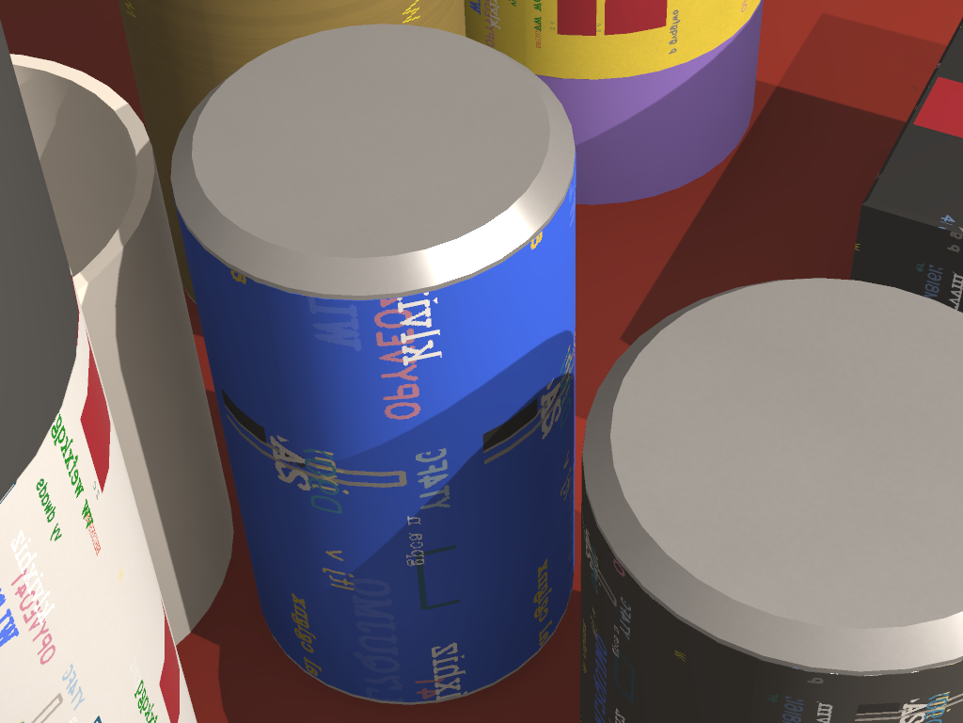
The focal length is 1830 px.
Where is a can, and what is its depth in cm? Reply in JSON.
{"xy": [392, 349], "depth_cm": 28.6}
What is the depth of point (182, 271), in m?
0.434
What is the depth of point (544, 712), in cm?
36.3
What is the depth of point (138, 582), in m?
0.251
